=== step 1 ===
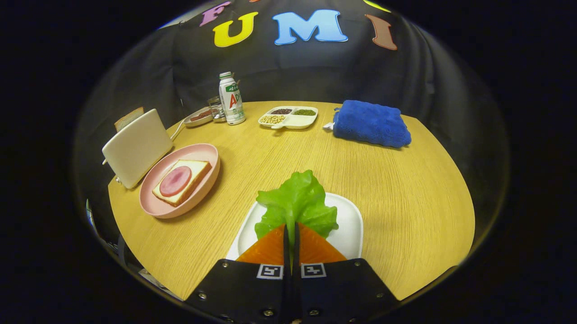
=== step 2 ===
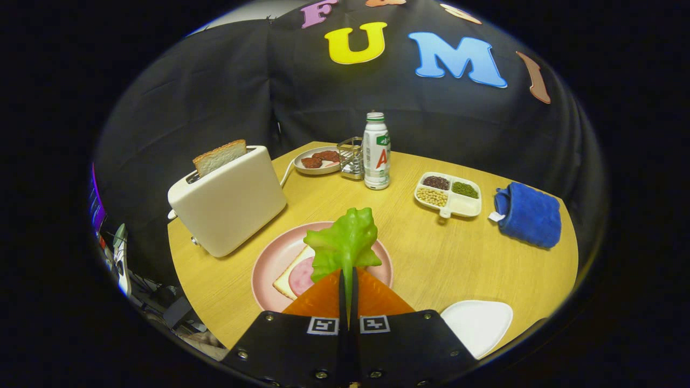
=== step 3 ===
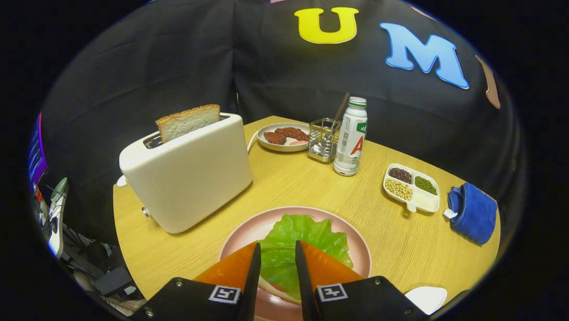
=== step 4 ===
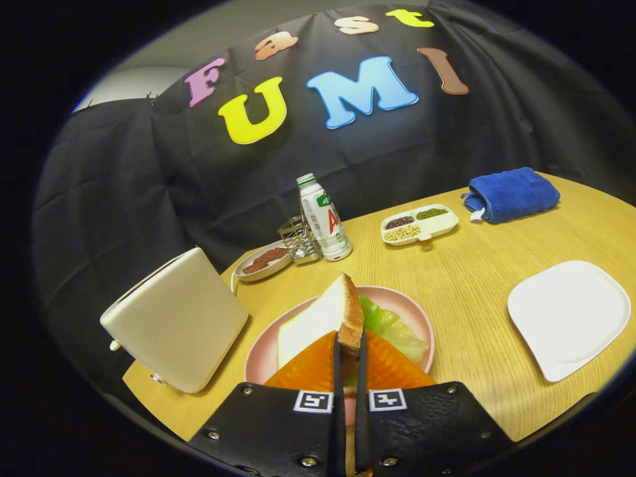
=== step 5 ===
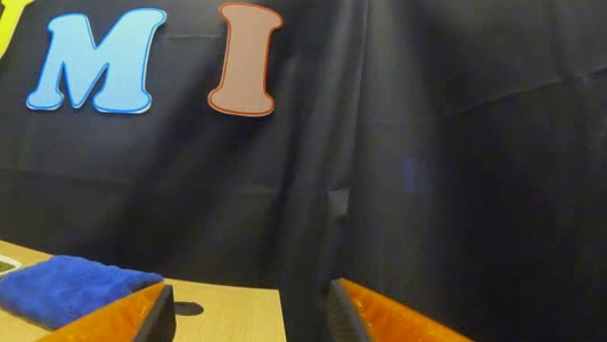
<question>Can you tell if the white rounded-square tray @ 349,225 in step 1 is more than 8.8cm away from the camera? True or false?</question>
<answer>True</answer>
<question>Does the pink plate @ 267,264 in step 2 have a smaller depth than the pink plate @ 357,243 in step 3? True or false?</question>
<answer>False</answer>
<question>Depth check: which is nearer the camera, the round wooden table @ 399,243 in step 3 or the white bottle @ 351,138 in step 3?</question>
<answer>round wooden table</answer>
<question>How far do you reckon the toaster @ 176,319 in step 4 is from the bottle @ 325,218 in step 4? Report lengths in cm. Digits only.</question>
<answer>34.3</answer>
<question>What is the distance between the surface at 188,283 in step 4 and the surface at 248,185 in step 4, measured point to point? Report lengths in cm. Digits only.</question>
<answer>72.6</answer>
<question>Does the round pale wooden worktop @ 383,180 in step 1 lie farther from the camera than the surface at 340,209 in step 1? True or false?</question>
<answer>True</answer>
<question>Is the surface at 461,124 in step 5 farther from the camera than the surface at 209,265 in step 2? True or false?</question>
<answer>True</answer>
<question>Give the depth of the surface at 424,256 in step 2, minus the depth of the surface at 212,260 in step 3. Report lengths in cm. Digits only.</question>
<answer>5.5</answer>
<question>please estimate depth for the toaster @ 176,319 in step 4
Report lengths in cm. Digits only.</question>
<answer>22.2</answer>
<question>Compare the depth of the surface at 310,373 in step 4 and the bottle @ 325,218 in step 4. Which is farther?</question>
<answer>bottle @ 325,218 in step 4</answer>
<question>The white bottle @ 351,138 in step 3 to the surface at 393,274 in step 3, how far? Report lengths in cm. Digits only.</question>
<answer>31.7</answer>
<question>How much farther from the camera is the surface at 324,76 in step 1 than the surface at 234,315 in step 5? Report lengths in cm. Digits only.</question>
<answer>8.1</answer>
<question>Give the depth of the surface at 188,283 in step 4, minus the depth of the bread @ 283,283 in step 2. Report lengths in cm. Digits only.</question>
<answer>5.7</answer>
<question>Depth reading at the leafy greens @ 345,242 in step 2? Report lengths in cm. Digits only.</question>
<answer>15.4</answer>
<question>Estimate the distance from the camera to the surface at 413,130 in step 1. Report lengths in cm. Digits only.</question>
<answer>35.2</answer>
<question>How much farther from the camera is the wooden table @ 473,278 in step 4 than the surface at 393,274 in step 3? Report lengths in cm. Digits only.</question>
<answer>6.9</answer>
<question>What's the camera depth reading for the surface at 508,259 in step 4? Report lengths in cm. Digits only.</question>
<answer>22.2</answer>
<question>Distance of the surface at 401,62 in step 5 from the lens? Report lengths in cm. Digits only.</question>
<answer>80.0</answer>
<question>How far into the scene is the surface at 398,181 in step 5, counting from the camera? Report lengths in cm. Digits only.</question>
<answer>76.6</answer>
